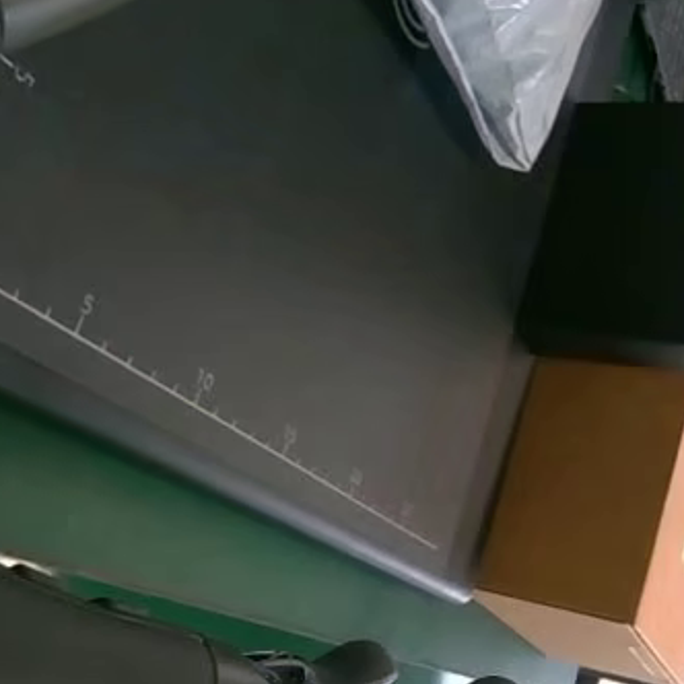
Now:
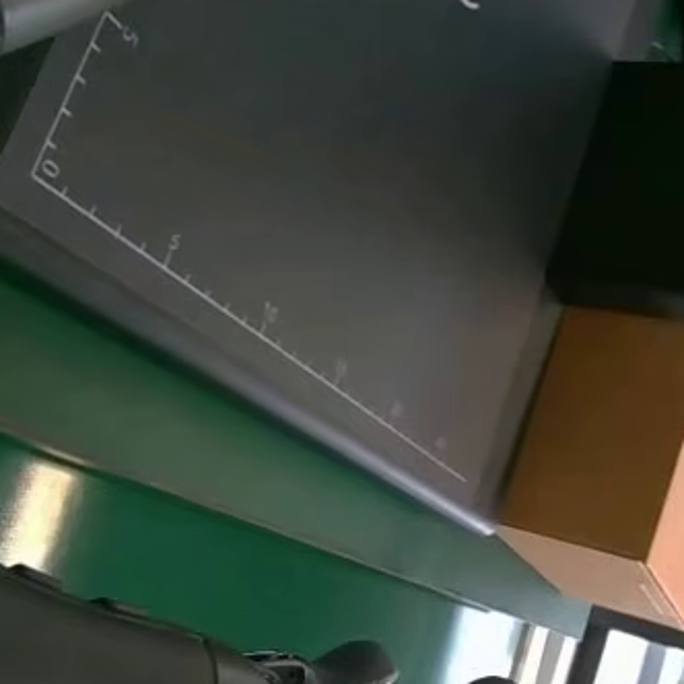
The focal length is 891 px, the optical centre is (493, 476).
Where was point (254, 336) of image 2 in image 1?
[187, 406]
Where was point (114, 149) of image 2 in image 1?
[7, 203]
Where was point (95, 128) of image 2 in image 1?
out of view
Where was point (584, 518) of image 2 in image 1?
[565, 579]
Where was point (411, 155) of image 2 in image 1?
[360, 203]
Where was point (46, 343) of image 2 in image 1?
out of view
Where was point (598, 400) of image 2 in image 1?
[575, 454]
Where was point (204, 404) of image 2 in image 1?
[137, 482]
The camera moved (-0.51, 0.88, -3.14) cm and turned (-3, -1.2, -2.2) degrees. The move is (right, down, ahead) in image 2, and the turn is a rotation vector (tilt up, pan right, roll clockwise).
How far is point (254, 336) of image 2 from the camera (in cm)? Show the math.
Match in image 1: (187, 406)
Lens distortion: small
Without the rotation = (187, 406) rotated by (3, 1.2, 2.2) degrees = (210, 348)
Disparity in x = 210 − 254 = -44 px
Pixels from centre = 210 − 493 = -283 px
Depth = (focal length × move right − pixels from centre × move ahead) / disparity = (891 × (-0.51) − (-283) × (-3.14)) / (-44) = (-454.41 − 888.62) / (-44) = -1343.03 / (-44) = 30.5 cm
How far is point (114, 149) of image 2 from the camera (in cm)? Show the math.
Match in image 1: (7, 203)
Lens distortion: small
Without the rotation = (7, 203) rotated by (3, 1.2, 2.2) degrees = (34, 136)
Disparity in x = 34 − 114 = -80 px
Pixels from centre = 34 − 493 = -459 px
Depth = (focal length × move right − pixels from centre × move ahead) / disparity = (891 × (-0.51) − (-459) × (-3.14)) / (-80) = (-454.41 − 1441.26) / (-80) = -1895.67 / (-80) = 23.7 cm
